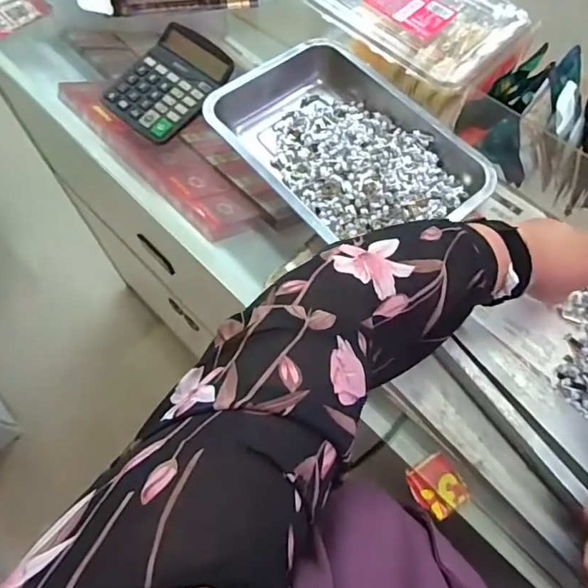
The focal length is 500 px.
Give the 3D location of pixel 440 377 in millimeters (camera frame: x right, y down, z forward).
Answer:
(141, 78, 480)

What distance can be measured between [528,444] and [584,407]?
89 mm

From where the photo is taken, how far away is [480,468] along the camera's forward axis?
442mm

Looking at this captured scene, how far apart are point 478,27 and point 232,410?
592mm

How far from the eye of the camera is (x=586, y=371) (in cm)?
48.7

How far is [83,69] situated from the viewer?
76.1 centimetres

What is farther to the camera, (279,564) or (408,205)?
(408,205)

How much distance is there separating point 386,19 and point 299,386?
53.4cm

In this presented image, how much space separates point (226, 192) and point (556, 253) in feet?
1.333

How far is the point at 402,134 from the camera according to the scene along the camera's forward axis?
1.934 feet

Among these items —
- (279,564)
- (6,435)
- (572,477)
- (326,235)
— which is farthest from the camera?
(6,435)

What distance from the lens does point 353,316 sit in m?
0.272

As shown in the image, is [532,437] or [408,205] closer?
[532,437]

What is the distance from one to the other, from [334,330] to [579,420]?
32.9 centimetres

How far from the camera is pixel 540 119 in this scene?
0.525 m

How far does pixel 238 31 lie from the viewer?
1.073 metres

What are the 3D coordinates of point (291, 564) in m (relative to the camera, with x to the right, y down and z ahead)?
(0.000, 0.095, 0.182)

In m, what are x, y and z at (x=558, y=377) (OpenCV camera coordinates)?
(0.259, 0.080, 0.488)

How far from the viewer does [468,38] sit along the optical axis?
23.05 inches

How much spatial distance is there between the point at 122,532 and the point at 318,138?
1.685 ft

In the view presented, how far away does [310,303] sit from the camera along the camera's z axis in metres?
0.266

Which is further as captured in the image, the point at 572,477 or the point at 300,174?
the point at 300,174

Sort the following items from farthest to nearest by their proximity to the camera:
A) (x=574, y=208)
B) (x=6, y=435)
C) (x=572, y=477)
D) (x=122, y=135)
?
(x=6, y=435)
(x=122, y=135)
(x=574, y=208)
(x=572, y=477)
